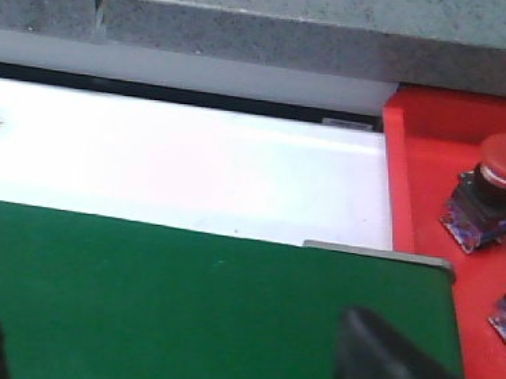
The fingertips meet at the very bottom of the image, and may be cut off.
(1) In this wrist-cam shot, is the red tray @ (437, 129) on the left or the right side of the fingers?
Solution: Right.
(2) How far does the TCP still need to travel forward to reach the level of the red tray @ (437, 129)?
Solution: About 38.5 centimetres.
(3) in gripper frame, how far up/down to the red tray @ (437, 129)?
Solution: 6.7 centimetres down.
